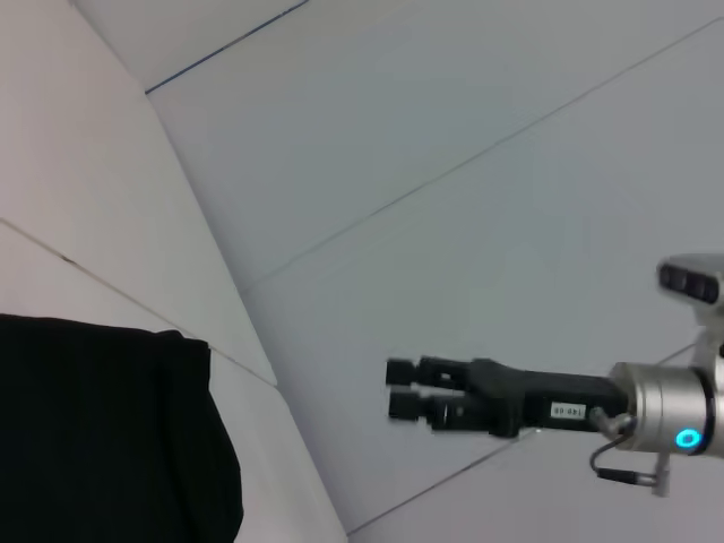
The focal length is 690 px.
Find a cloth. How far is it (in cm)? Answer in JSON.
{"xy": [102, 434], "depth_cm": 39.4}
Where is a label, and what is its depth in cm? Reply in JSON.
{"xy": [574, 412], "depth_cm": 47.4}
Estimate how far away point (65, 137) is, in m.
0.625
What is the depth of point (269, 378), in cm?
87.8
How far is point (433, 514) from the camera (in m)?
0.825
